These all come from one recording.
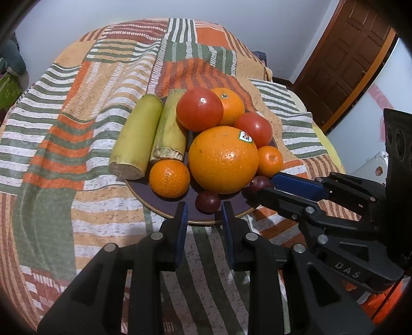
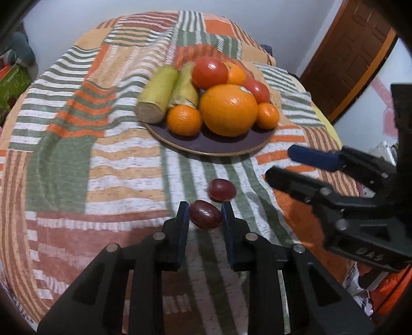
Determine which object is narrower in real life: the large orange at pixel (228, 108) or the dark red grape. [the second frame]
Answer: The dark red grape.
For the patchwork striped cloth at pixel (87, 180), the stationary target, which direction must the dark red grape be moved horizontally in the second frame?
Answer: Left.
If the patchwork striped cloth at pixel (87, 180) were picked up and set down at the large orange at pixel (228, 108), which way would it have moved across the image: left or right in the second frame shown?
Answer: Right.
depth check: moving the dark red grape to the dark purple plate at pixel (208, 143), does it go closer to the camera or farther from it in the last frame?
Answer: Farther.
